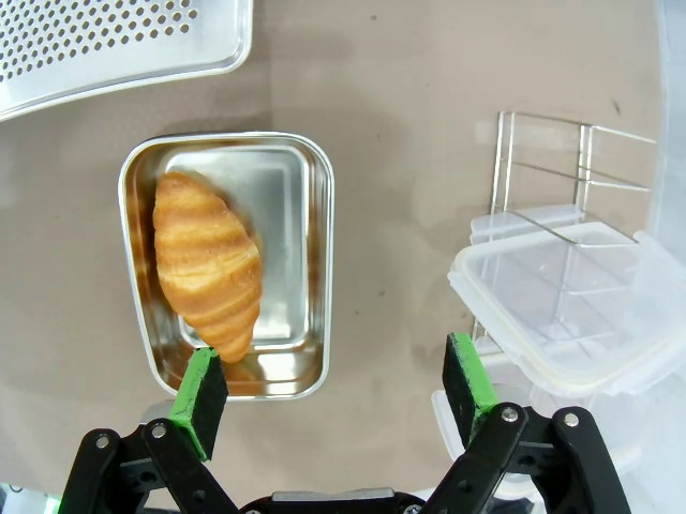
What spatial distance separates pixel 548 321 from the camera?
34.9 centimetres

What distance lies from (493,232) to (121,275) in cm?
30.2

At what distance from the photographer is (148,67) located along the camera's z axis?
0.745 feet

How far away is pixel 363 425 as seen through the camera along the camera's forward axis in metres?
0.35

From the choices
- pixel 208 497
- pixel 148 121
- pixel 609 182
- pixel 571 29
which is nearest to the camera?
pixel 208 497

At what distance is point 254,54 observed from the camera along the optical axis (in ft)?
0.78

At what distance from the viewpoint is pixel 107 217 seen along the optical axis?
0.840 ft

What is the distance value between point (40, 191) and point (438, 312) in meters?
0.35

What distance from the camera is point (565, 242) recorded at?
0.33 m

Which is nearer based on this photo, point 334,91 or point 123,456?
point 123,456

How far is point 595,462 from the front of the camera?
2.70 inches

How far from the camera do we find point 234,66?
0.24m

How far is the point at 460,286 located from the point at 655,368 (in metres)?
0.13

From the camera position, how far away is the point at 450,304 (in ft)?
1.06

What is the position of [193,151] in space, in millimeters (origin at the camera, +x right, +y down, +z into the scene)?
(-108, -79, 252)

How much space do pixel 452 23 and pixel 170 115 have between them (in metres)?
0.22

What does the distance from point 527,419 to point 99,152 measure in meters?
0.30

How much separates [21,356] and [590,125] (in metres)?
0.58

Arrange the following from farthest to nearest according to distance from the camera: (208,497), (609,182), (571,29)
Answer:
(609,182) → (571,29) → (208,497)

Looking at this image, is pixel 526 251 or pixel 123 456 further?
pixel 526 251

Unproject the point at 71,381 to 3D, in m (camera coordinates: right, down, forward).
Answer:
(-0.262, 0.111, 0.292)

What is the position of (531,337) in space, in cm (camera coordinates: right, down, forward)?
(9.7, 3.9, 18.9)

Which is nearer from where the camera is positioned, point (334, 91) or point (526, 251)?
point (334, 91)
